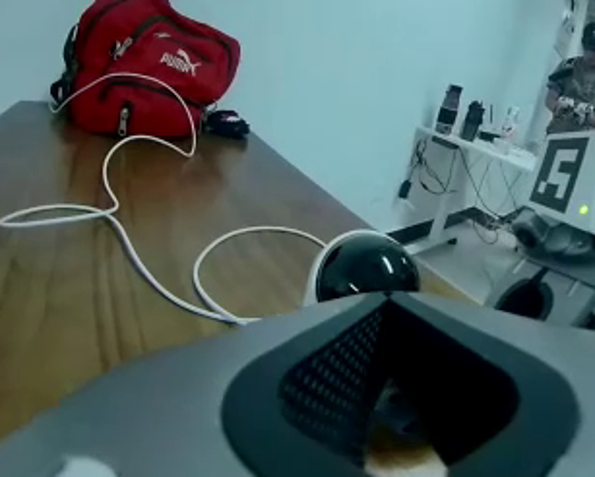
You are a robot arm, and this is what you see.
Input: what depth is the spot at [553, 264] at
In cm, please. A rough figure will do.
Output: 15
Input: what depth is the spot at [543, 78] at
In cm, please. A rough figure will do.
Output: 148
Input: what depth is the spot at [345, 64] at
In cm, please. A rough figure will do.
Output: 97
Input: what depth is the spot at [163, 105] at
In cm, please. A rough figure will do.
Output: 53
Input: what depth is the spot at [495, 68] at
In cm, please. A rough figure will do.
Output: 142
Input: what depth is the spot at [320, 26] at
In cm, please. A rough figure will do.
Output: 84
